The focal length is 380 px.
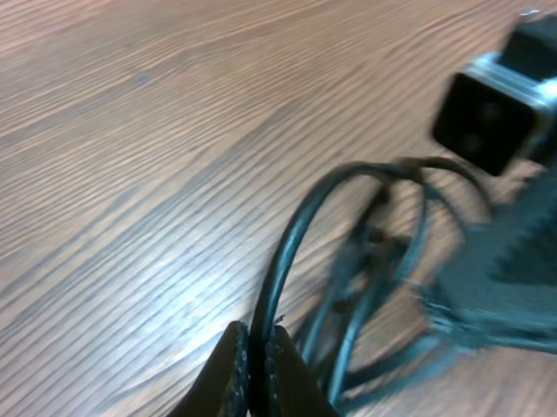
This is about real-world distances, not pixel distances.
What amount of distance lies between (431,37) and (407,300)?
310mm

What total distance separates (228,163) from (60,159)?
131mm

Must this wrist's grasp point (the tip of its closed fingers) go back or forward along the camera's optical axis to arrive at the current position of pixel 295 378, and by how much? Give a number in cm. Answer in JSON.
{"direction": "back", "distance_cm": 3.0}

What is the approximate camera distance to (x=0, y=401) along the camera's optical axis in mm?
217

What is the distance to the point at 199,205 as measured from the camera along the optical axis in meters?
0.295

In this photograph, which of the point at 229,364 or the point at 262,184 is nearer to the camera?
the point at 229,364

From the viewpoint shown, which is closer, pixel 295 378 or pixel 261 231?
pixel 295 378

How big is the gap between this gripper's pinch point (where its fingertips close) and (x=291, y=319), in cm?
18.4

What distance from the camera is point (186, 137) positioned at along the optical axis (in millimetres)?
318

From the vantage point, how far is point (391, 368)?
26.7cm

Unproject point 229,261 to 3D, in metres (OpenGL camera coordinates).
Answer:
(-0.037, -0.039, -0.281)

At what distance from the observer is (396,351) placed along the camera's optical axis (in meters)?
0.278

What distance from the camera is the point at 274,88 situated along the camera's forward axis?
359mm

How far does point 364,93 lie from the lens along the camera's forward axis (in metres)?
0.379

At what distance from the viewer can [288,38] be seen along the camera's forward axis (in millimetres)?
390

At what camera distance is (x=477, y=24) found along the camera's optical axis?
463 millimetres

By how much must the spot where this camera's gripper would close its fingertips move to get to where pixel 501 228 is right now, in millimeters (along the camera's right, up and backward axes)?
(69, 28, -15)

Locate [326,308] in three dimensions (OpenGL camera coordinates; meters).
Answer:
(0.034, -0.071, -0.269)

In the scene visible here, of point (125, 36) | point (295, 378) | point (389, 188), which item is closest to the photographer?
point (295, 378)

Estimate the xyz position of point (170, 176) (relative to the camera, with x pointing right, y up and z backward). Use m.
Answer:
(-0.087, 0.026, -0.299)

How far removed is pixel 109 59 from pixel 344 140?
0.742 ft

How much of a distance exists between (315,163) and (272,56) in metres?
0.127

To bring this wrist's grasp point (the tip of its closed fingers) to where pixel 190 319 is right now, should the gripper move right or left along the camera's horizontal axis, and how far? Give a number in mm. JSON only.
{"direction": "left", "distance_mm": 56}

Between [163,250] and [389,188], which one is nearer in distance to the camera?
[163,250]

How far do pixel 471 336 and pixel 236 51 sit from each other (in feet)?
1.117

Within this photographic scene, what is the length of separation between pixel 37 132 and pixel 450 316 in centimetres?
32.0

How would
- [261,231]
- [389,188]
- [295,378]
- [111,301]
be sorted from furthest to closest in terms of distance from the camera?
1. [389,188]
2. [261,231]
3. [111,301]
4. [295,378]
